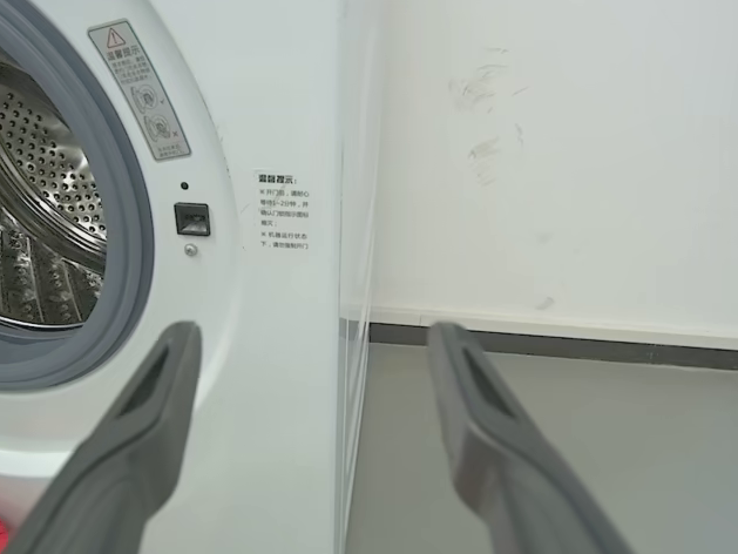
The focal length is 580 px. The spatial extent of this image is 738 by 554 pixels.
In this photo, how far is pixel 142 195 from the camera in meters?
0.37

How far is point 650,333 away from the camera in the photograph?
40.80 inches

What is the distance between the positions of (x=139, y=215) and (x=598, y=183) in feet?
2.48

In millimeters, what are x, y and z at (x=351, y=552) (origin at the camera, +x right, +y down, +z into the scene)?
(-22, 339, 701)

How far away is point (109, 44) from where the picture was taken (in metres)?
0.33

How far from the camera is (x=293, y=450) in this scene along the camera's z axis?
1.439ft

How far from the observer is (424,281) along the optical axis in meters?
1.03

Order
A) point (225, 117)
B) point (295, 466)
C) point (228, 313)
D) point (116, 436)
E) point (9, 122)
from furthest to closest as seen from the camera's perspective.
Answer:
point (9, 122) → point (295, 466) → point (228, 313) → point (225, 117) → point (116, 436)

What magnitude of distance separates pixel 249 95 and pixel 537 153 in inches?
27.00

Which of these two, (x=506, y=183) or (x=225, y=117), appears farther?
(x=506, y=183)

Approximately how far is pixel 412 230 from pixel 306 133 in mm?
676

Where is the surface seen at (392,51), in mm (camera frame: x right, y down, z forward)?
(31, -327, 862)

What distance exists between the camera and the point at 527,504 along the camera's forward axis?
0.258 feet

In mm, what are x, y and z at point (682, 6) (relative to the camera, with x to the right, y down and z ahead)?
(411, -357, 819)

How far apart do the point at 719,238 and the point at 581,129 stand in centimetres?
29.0

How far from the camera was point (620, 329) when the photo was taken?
103.7cm

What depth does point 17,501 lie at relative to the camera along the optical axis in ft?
1.64

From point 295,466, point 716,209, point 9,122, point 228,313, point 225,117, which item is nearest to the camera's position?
point 225,117

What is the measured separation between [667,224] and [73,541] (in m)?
1.03

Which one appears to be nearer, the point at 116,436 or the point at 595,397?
the point at 116,436

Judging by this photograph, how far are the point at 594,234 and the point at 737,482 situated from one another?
408mm

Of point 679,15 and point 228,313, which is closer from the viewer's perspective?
point 228,313

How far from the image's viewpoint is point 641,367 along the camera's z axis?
3.481 feet
